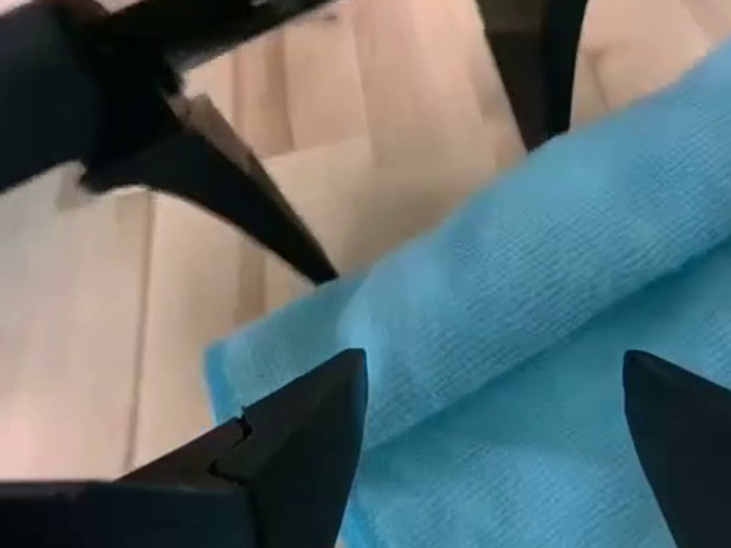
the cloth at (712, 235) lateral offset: 6 centimetres to the right.
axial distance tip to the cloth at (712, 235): 5 centimetres.
